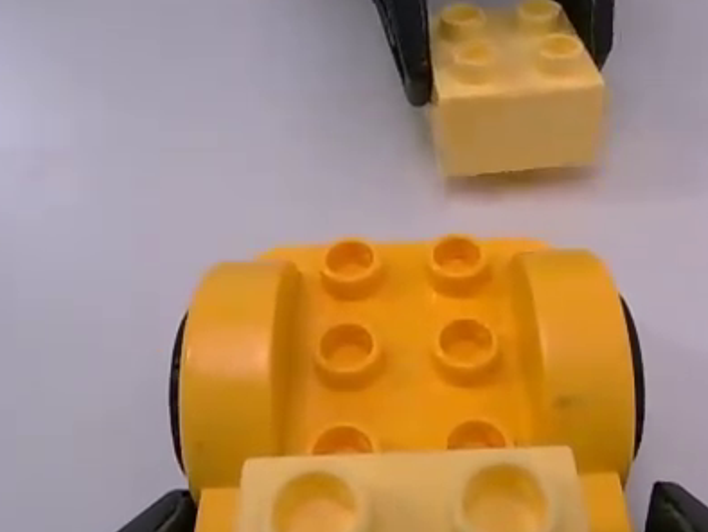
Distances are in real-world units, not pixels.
The estimated distance from the spot at column 85, row 17 to the spot at column 707, row 142 is 17.7 cm.
In terms of distance to the camera, between the spot at column 85, row 17 and the spot at column 13, row 283 the larger belongs to the spot at column 85, row 17.
Looking through the camera, the spot at column 466, row 212 is about 14.4 cm away.
The distance between the lens and the spot at column 173, row 324 is 13.3 cm.
